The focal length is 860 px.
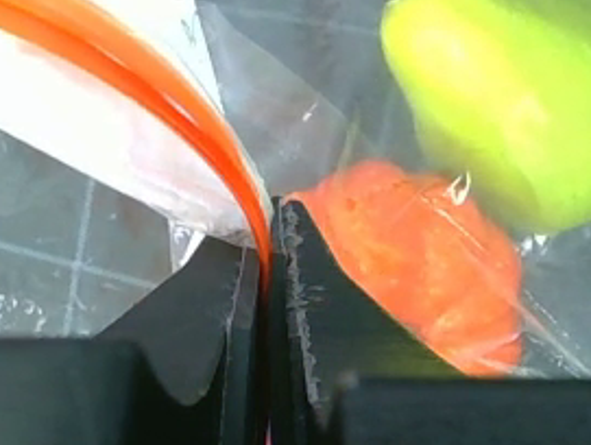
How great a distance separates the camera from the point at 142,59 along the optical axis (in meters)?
0.121

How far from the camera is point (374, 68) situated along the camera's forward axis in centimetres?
32.2

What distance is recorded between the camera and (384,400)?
4.0 centimetres

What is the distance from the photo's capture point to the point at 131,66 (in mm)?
121

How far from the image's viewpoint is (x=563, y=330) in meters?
0.305

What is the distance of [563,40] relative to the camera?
265mm

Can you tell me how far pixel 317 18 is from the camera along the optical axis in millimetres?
336

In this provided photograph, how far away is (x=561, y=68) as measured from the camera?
262mm
